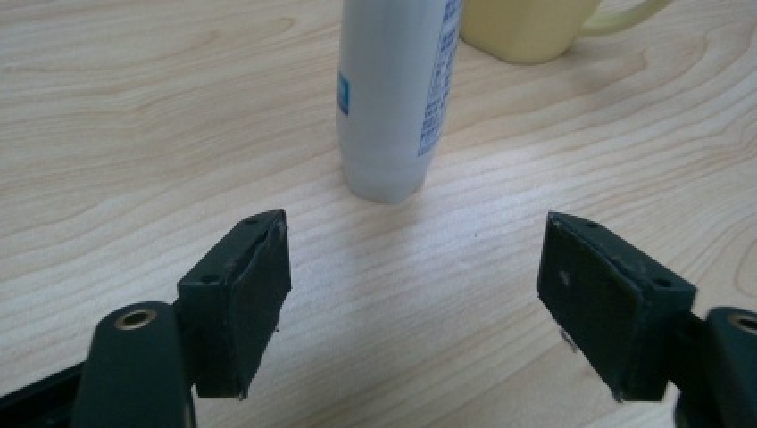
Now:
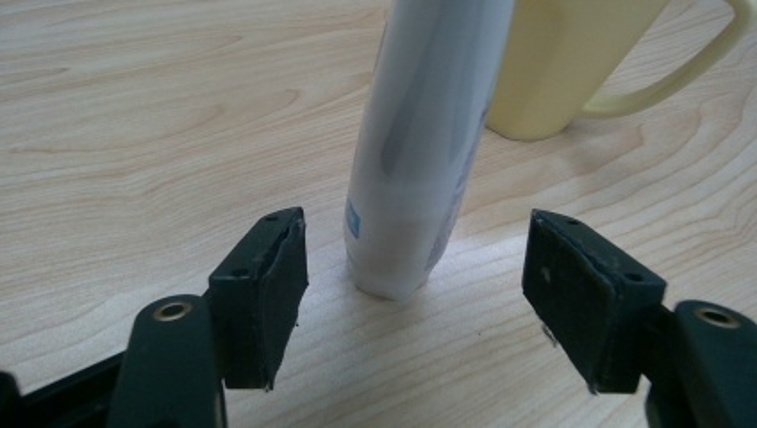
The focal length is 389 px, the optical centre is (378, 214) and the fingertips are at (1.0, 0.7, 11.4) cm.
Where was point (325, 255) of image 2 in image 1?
[318, 166]
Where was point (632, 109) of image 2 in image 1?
[634, 21]
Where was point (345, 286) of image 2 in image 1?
[339, 190]
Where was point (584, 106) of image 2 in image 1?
[584, 23]
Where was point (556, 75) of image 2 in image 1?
out of view
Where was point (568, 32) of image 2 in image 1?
out of view
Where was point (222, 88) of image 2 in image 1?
[216, 16]
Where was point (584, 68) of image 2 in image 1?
out of view
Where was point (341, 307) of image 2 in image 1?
[335, 209]
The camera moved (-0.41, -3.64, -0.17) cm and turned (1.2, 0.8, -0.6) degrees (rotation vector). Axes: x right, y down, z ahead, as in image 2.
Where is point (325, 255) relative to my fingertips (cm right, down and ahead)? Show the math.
Match in image 1: (318, 166)
Lens distortion: small
With the camera's turn undone = (318, 166) rotated by (-1.2, -0.8, 0.6) degrees = (313, 173)
Shift in y = 173 - 255 = -82 px
Pixels from centre = 173 - 214 = -41 px
Depth = (focal length * move down - pixels from centre * move ahead) / shift = (389 * (-3.64) - (-41) * (-0.17)) / (-82) = (-1415.96 - 6.97) / (-82) = -1422.93 / (-82) = 17.4 cm
Right of the camera = (x - centre x) * depth / focal length = (325 - 378) * 17.4 / 389 = -2.4 cm
Down from the camera = (y - centre y) * depth / focal length = (255 - 214) * 17.4 / 389 = 1.8 cm
From the fingertips = (right, down, depth) - fingertips = (-2.4, 1.8, 17.4) - (1.0, 0.7, 11.4) = (-3.4, 1.1, 6.0) cm
If I closed now, would that point be between the fingertips? no
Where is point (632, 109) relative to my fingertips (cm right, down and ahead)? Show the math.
Match in image 1: (634, 21)
Lens distortion: small
With the camera's turn undone = (634, 21) rotated by (-1.2, -0.8, 0.6) degrees = (626, 35)
Shift in y = 35 - 109 = -74 px
Pixels from centre = 35 - 214 = -179 px
Depth = (focal length * move down - pixels from centre * move ahead) / shift = (389 * (-3.64) - (-179) * (-0.17)) / (-74) = (-1415.96 - 30.43) / (-74) = -1446.39 / (-74) = 19.5 cm
Right of the camera = (x - centre x) * depth / focal length = (632 - 378) * 19.5 / 389 = 12.7 cm
Down from the camera = (y - centre y) * depth / focal length = (109 - 214) * 19.5 / 389 = -5.3 cm
From the fingertips = (right, down, depth) - fingertips = (12.7, -5.3, 19.5) - (1.0, 0.7, 11.4) = (11.7, -6.0, 8.1) cm
If I closed now, would that point be between the fingertips? no
